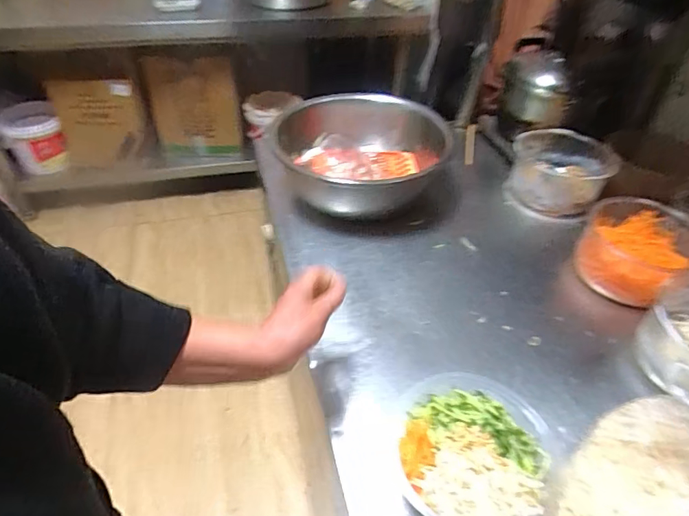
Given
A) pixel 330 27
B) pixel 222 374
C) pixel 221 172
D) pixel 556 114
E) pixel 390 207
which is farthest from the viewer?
pixel 221 172

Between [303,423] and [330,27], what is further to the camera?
[330,27]

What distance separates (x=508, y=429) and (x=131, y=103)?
195.8 cm

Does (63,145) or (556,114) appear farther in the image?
(63,145)

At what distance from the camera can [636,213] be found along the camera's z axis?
0.78m

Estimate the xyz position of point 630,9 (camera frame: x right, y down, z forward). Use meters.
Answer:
(0.609, -0.528, 0.992)

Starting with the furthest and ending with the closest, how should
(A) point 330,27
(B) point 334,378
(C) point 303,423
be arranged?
(A) point 330,27 > (C) point 303,423 > (B) point 334,378

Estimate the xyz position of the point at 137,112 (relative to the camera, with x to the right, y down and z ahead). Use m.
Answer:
(-0.884, -0.621, 1.993)

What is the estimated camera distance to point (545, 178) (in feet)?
2.85

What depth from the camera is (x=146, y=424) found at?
133.1 cm

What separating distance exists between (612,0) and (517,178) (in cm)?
49.4

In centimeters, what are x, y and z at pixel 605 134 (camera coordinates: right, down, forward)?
(52.6, -24.8, 94.0)

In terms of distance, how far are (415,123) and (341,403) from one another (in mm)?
621

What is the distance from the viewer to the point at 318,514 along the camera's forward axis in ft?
3.95

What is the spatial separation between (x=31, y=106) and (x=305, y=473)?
1.83 m

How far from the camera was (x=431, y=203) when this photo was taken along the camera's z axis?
84.0cm

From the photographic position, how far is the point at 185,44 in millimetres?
1785

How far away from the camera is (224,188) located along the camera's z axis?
2.23m

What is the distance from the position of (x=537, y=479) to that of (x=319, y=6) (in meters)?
1.88

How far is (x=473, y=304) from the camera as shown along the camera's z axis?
703 mm

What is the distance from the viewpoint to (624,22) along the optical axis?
100.1 cm

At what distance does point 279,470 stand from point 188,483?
244 mm
